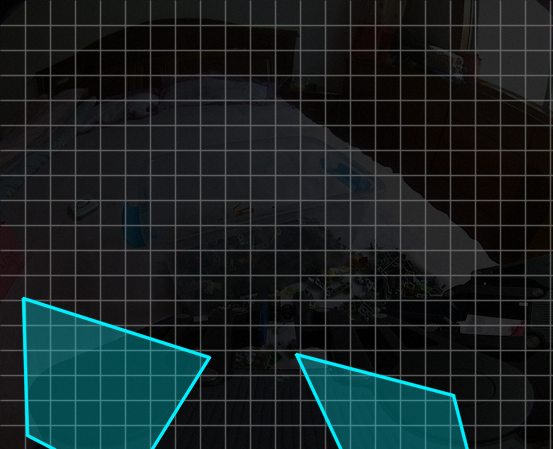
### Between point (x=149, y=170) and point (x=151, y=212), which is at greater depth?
point (x=149, y=170)

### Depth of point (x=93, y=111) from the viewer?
113.7cm

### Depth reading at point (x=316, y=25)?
152.9cm

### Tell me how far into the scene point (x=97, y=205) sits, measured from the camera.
44.8cm

